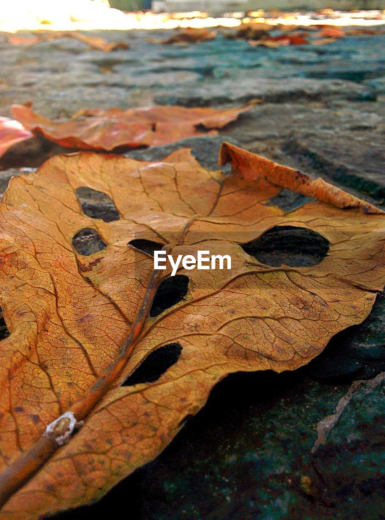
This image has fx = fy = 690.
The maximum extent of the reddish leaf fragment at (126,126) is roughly 10.0cm.
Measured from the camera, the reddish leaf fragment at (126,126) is 28.9cm away.
